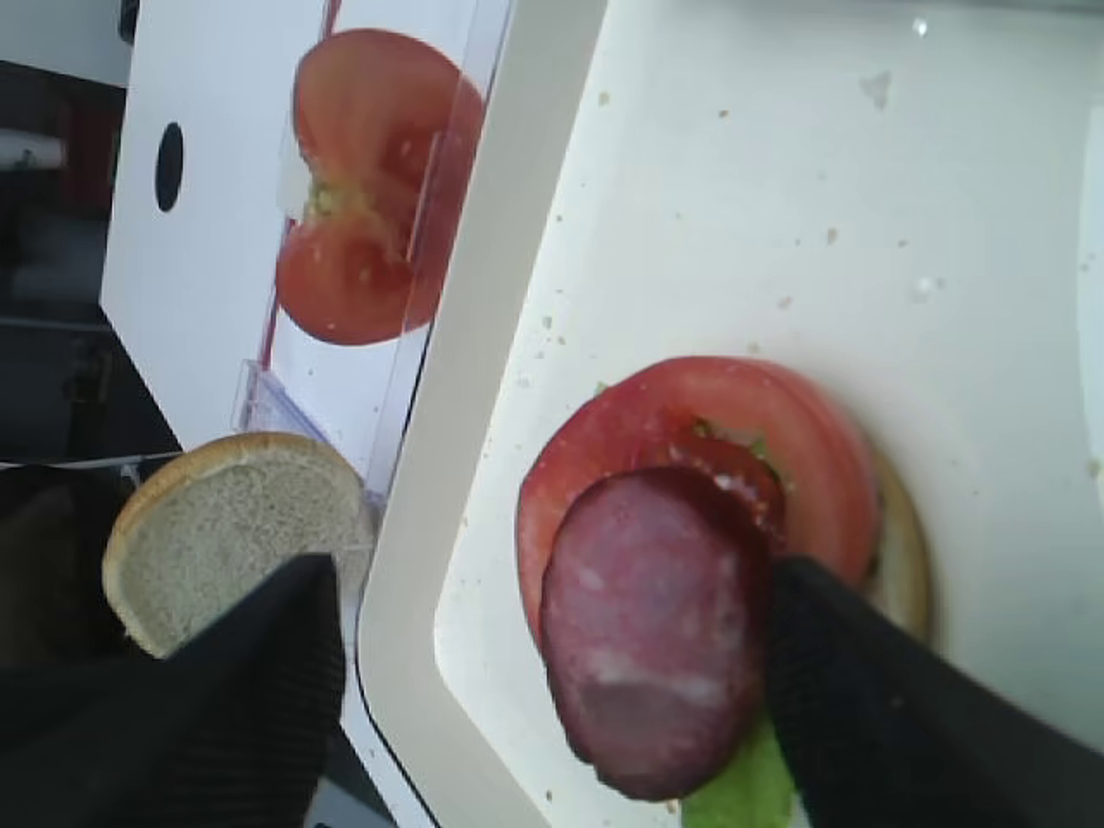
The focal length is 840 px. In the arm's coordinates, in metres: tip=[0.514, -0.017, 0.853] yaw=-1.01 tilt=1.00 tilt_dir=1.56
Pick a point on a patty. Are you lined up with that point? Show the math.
Patty: at (656, 628)
Where the gripper would land, going straight down: (715, 599)
Error right in the picture ≈ -0.011 m
Error up in the picture ≈ -0.006 m
Picture right, in the arm's axes = (cos(yaw), sin(yaw)) = (cos(-1.01), sin(-1.01)) = (0.532, -0.847)
Picture up, in the arm's axes = (-sin(yaw), cos(yaw)) = (0.847, 0.532)
Move = error right × picture right + error up × picture up = -0.011 × (0.532, -0.847) + (-0.006) × (0.847, 0.532) = (-0.011, 0.006) m
New position = tip + move = (0.514, -0.017) + (-0.011, 0.006) = (0.503, -0.011) m
Distance to move = √((-0.011)² + 0.006²) = 0.013 m
Lined up (within 0.02 m)? 0.013 < 0.02, so yes
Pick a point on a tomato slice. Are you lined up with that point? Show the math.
Tomato slice: at (759, 447)
Where the gripper would land, going straight down: (715, 599)
Error right in the picture ≈ -0.005 m (as if seen from straight overhead; perspective puts the point's pixel right of the landing spot)
Error up in the picture ≈ 0.026 m
Picture right, in the arm's axes = (cos(yaw), sin(yaw)) = (cos(-1.01), sin(-1.01)) = (0.532, -0.847)
Picture up, in the arm's axes = (-sin(yaw), cos(yaw)) = (0.847, 0.532)
Move = error right × picture right + error up × picture up = -0.005 × (0.532, -0.847) + 0.026 × (0.847, 0.532) = (0.019, 0.018) m
New position = tip + move = (0.514, -0.017) + (0.019, 0.018) = (0.533, 0.001) m
Distance to move = √(0.019² + 0.018²) = 0.026 m
Lined up (within 0.02 m)? 0.026 ≥ 0.02, so no
